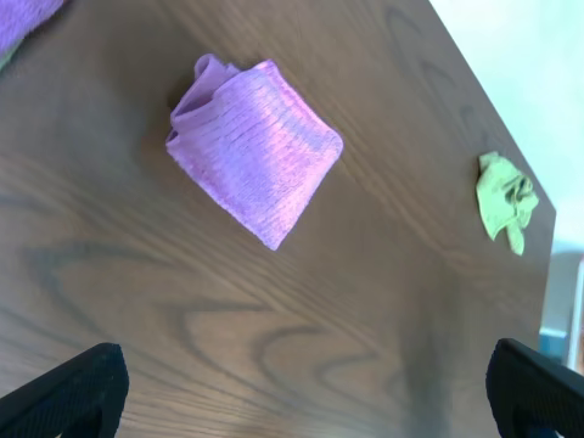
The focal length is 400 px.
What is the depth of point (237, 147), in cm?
32.4
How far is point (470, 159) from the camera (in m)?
0.70
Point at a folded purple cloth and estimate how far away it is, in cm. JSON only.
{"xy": [254, 145], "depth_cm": 33.4}
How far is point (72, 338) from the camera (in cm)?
28.3
